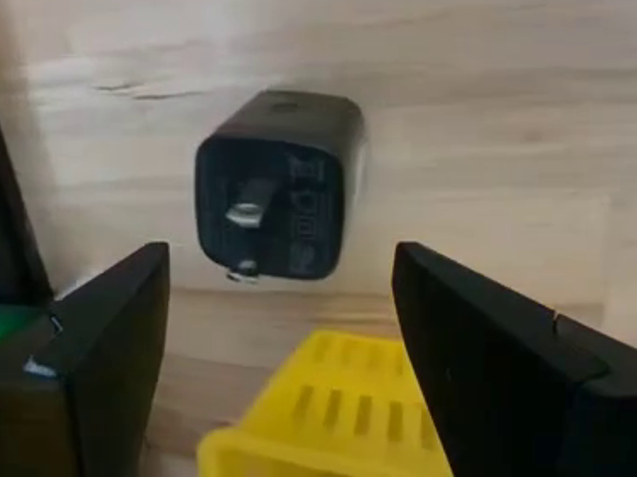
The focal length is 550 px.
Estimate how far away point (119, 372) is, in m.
0.076
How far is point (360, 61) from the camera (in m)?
0.138
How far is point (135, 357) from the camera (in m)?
0.082
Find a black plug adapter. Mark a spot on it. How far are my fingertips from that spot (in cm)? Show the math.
Where the fingertips would meet: pixel (294, 272), depth ≈ 11.0 cm
Black plug adapter: pixel (276, 162), depth ≈ 11.3 cm
Ahead = object depth - fingertip depth = 11.3 - 11.0 = 0.3 cm
Right of the fingertips ≈ -0.3 cm
Down from the fingertips ≈ -2.2 cm
Total distance = sqrt(ahead^2 + right^2 + down^2) = sqrt(0.3^2 + (-0.3)^2 + (-2.2)^2) = 2.2 cm
